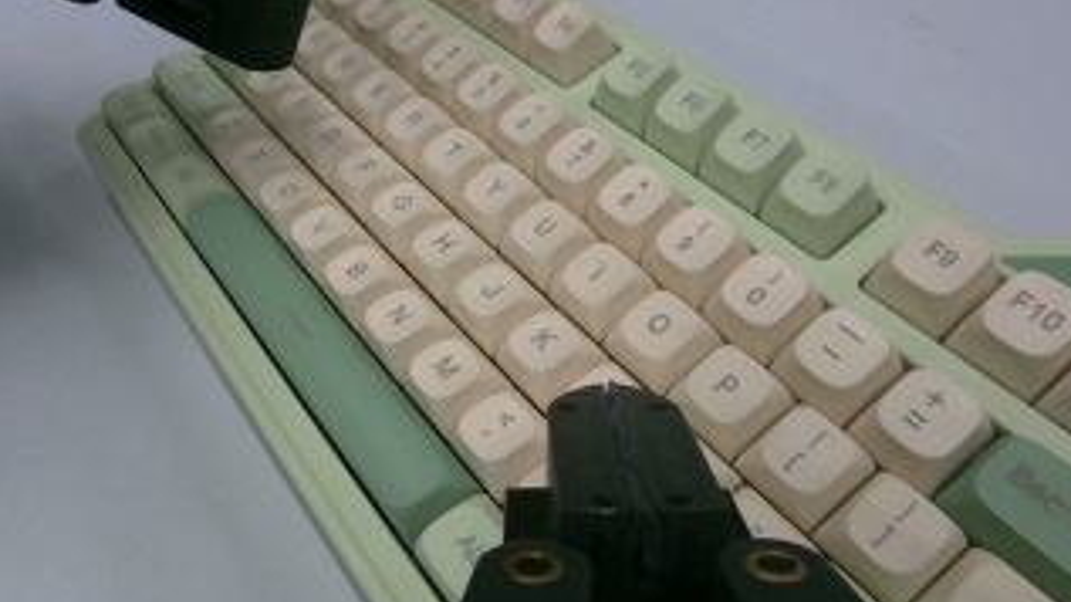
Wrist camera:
* **measured depth of the keyboard @ 488,214:** 0.18 metres
* **the green spacebar @ 407,468 depth from viewpoint:** 0.14 metres
